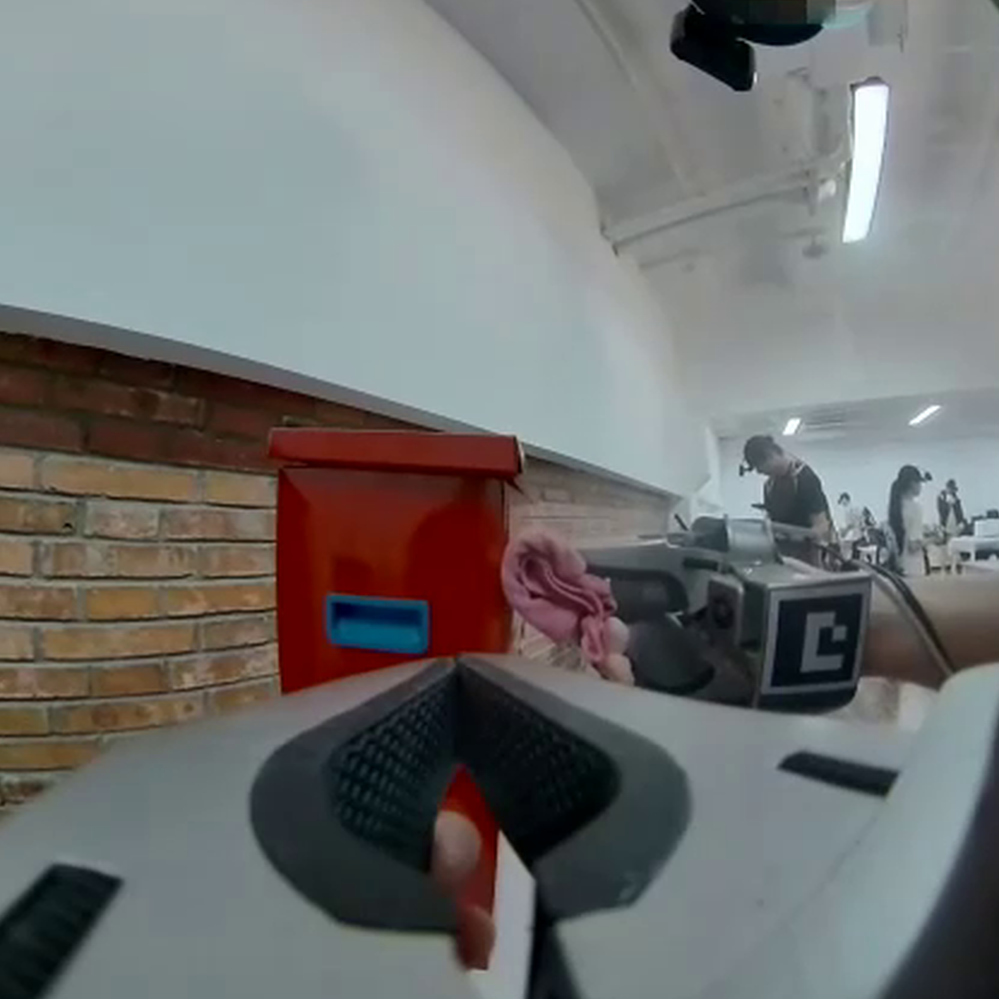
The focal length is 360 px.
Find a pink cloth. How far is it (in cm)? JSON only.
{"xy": [543, 575], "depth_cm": 21.3}
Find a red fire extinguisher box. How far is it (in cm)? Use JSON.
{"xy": [390, 534], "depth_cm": 24.7}
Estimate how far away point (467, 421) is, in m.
0.769
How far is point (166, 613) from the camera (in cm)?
45.0
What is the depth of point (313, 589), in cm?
25.6
